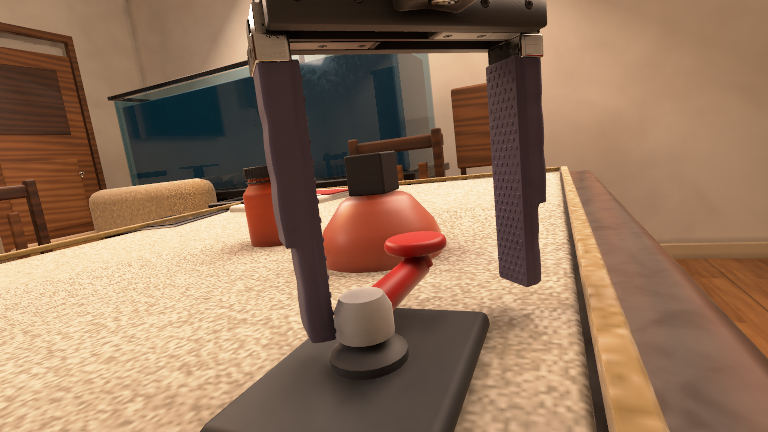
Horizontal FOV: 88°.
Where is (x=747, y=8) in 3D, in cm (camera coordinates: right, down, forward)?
(203.0, -115.9, 222.1)

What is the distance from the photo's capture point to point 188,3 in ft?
12.133

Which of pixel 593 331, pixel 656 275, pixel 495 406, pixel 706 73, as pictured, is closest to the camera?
pixel 495 406

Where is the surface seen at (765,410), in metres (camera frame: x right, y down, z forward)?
(0.138, 0.071, 0.144)

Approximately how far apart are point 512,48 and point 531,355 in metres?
0.149

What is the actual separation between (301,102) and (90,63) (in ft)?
15.075

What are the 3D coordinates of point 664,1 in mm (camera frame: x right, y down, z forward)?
(1661, -1271, 2356)

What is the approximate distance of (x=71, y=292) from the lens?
0.393 metres

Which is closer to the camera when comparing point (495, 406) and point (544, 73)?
point (495, 406)

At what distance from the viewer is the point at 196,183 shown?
7.750 ft

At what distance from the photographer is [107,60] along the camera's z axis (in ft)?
12.448

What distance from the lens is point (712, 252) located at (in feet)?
8.030

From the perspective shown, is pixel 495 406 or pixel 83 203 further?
pixel 83 203

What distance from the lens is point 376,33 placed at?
0.180 meters

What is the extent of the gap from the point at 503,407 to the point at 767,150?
3096 mm

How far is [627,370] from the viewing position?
5.44 inches

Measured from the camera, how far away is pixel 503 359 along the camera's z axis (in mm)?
178

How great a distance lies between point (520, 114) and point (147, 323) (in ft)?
0.916

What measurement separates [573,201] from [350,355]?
402 millimetres

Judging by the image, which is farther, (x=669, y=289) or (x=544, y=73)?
(x=544, y=73)

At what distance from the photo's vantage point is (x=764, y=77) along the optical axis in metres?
2.248

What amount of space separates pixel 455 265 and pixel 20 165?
388.5 cm

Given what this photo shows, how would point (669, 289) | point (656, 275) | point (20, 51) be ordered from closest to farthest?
point (669, 289) → point (656, 275) → point (20, 51)
